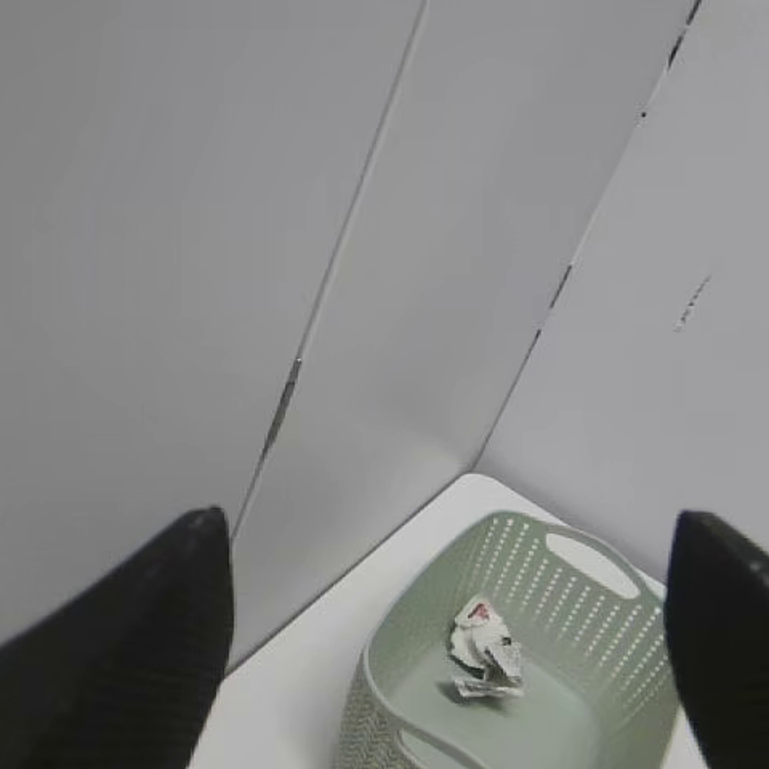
the basket @ (396, 672) ahead of fingertips along the tool axis ... 274 mm
forward reach from fingertips to the paper @ (481, 649) ... 307 mm
Own-frame vertical fingertip shift toward the paper @ (481, 649) ... down
horizontal and vertical gripper correction for the basket @ (396, 672) ... left 24 mm, down 270 mm
the paper @ (481, 649) lateral position vs fingertips ... right 29 mm
